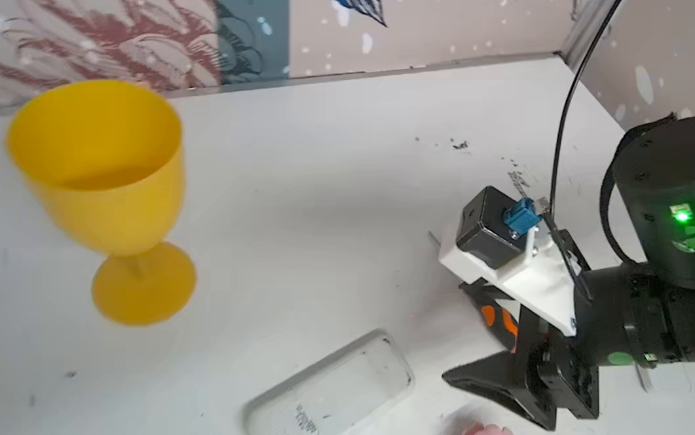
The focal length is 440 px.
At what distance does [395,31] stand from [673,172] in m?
0.513

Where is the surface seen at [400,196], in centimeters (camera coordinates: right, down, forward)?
(6.5, -2.3, 51.2)

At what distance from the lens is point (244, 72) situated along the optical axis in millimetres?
586

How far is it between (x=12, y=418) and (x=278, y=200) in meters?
0.251

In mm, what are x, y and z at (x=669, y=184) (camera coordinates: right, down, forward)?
(146, -14, 179)

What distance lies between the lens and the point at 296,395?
36.0cm

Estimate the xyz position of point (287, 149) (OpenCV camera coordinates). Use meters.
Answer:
(-0.064, -0.072, 0.518)

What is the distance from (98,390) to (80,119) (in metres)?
0.184

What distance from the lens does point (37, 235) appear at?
415mm

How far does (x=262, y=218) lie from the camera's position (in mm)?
462

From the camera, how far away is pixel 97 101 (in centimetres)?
29.9

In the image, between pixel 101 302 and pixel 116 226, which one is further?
pixel 101 302

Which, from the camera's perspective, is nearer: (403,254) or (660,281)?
(660,281)

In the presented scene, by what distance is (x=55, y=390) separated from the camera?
353 millimetres

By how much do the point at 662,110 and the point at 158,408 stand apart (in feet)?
2.681

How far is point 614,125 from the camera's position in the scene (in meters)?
0.687

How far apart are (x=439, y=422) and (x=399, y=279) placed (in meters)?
0.132

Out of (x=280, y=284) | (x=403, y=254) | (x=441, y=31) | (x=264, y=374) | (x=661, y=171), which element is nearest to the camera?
(x=661, y=171)

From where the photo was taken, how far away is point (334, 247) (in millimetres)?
458

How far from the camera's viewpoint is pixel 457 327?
43.1 centimetres

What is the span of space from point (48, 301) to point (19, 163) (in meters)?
0.169

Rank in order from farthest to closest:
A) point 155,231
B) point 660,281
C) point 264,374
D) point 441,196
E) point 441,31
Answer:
point 441,31
point 441,196
point 264,374
point 155,231
point 660,281

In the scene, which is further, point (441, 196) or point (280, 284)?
point (441, 196)
